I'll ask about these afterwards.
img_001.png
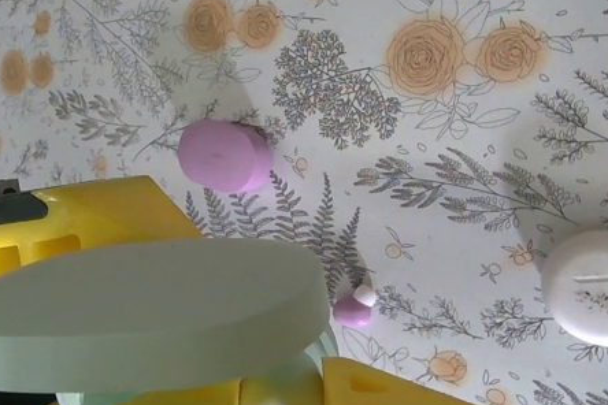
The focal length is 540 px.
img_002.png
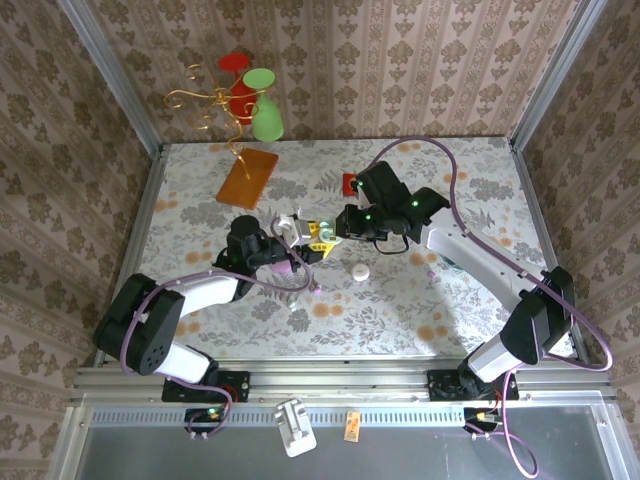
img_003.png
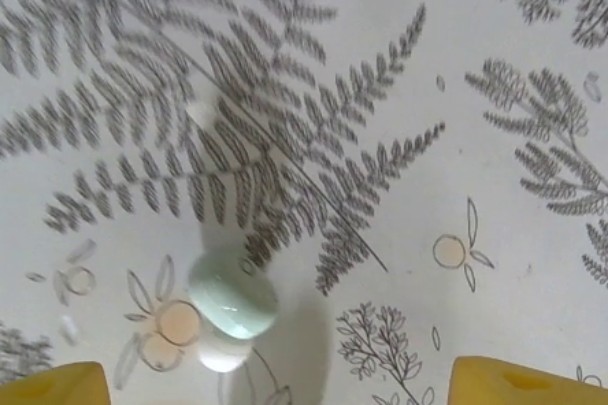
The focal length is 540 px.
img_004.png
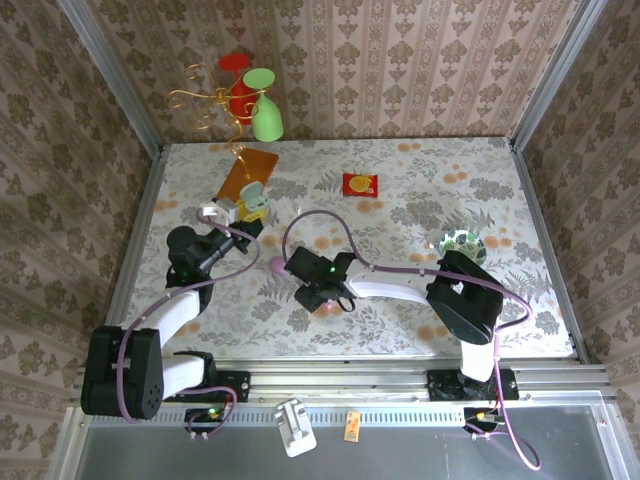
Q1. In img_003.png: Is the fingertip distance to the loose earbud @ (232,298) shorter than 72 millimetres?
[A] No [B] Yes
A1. [B] Yes

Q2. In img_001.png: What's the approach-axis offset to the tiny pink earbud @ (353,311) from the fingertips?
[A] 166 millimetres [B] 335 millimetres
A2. [A] 166 millimetres

